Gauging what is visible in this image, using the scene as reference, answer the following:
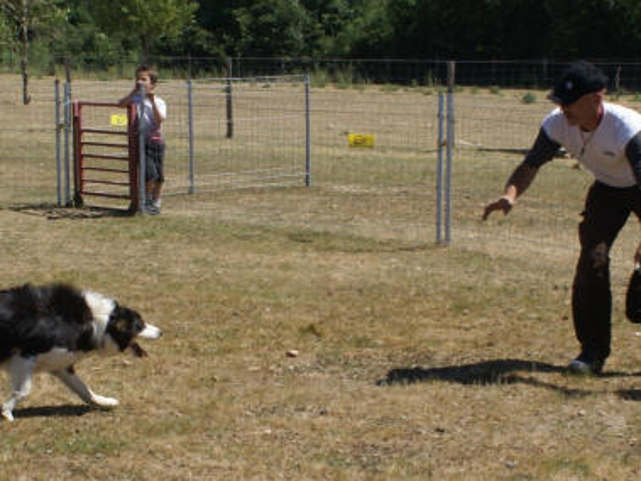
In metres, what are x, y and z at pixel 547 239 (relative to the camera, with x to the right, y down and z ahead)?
(2.49, -0.01, 13.03)

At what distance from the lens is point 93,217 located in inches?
566

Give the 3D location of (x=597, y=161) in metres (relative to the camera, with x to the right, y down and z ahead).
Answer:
(1.67, -0.47, 7.13)

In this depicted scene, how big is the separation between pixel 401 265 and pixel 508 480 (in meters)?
5.83

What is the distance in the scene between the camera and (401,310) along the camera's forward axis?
9.39 meters

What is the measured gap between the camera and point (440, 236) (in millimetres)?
12724

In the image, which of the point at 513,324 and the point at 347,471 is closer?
the point at 347,471

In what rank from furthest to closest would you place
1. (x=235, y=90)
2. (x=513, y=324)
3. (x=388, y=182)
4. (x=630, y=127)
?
(x=235, y=90) → (x=388, y=182) → (x=513, y=324) → (x=630, y=127)

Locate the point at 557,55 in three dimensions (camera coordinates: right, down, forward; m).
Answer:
(9.82, -7.68, 49.32)

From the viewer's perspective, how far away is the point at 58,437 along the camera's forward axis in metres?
6.23

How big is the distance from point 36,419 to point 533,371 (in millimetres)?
3089

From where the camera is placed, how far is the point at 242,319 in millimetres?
9017

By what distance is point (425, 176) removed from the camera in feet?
61.2

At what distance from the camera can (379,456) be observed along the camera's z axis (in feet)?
19.6

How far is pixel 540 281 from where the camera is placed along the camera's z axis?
413 inches

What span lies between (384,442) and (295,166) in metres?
13.4

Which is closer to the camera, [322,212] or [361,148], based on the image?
[322,212]

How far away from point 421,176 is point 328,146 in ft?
16.7

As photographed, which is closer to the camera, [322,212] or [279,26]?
[322,212]

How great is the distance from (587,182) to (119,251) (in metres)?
8.80

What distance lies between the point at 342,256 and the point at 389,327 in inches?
120

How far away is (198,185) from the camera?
17.0 metres

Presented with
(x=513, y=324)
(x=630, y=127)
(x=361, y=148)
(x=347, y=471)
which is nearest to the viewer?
(x=347, y=471)
